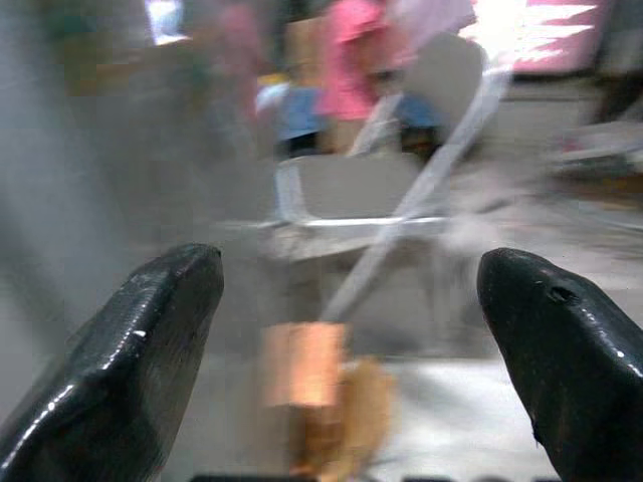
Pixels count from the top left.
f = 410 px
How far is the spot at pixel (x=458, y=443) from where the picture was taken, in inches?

34.4 inches.

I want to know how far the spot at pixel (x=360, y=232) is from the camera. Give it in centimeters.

90.6 centimeters.

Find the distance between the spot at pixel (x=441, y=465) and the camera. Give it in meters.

0.842 meters.

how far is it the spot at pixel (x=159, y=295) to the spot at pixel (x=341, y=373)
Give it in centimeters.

83.4 centimeters.

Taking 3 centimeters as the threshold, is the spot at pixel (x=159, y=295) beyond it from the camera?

Yes.

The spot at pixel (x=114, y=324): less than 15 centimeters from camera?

Yes.

